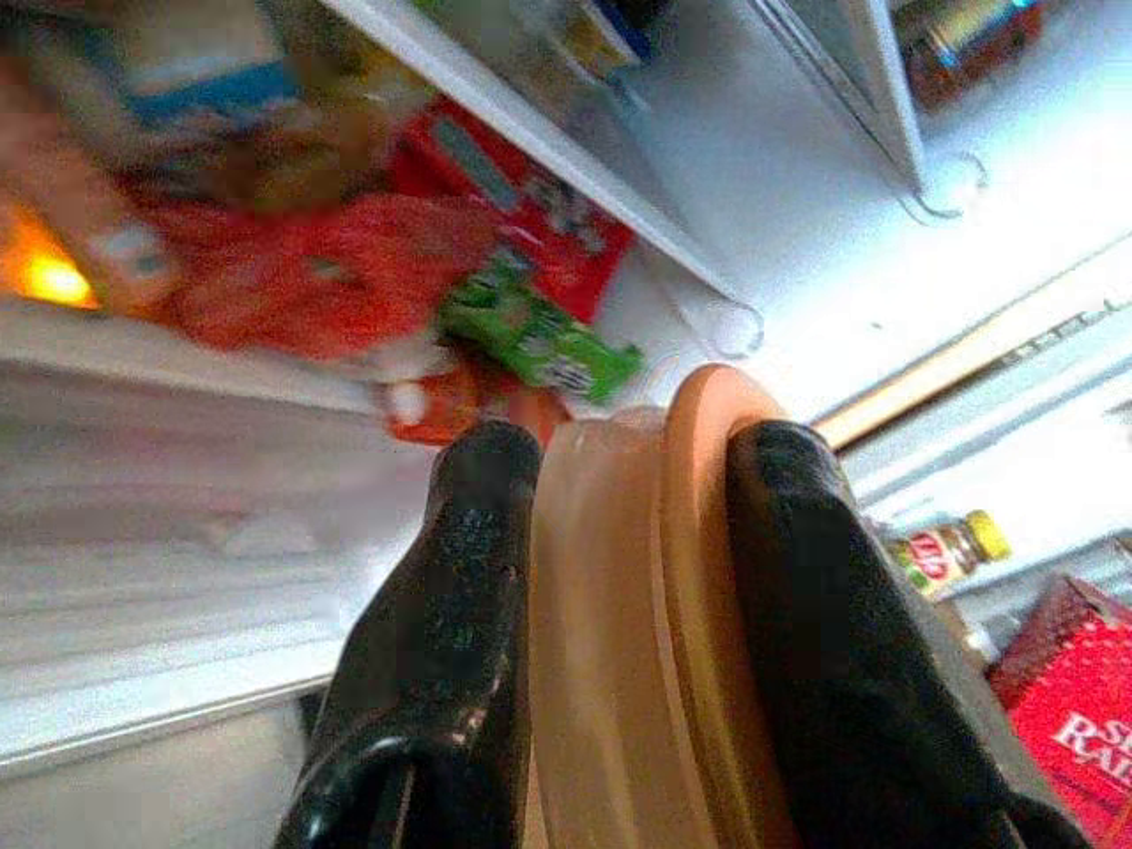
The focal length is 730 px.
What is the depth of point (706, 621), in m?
0.070
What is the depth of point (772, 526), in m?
0.073
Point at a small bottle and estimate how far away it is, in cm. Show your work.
Pixel: (938, 556)
Endpoints: (937, 526), (964, 576)
Apparent size = √((964 − 937)² + (576 − 526)²) = 57 px
Actual size ≈ 3.7 cm
Distance = focal length × actual size ÷ apparent size = 730 × 3.7 ÷ 57 = 47.4 cm
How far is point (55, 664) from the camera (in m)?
0.522
